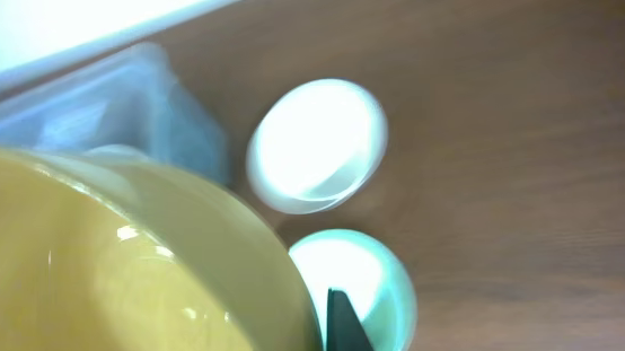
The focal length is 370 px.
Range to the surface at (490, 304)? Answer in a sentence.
That's 0.302m.
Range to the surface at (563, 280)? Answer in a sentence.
That's 0.292m.
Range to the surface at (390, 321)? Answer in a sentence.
That's 0.312m.
